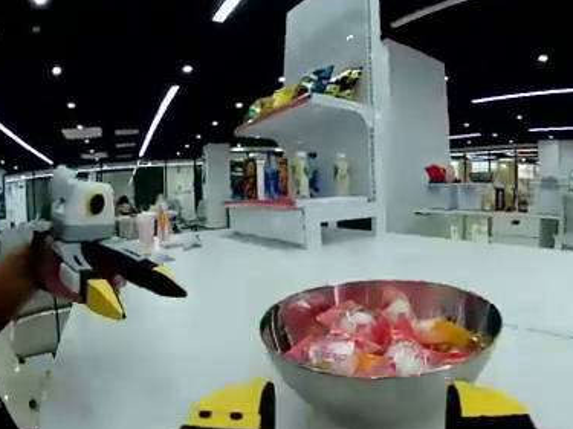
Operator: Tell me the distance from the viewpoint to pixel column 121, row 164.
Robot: about 660.1 centimeters
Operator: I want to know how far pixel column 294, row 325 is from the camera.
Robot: about 29.5 centimeters
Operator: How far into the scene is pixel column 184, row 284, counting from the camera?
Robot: about 73.2 centimeters
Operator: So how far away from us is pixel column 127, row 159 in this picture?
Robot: about 668.0 centimeters
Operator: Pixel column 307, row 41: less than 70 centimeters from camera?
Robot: no
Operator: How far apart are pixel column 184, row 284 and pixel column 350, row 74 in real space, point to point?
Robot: about 103.1 centimeters
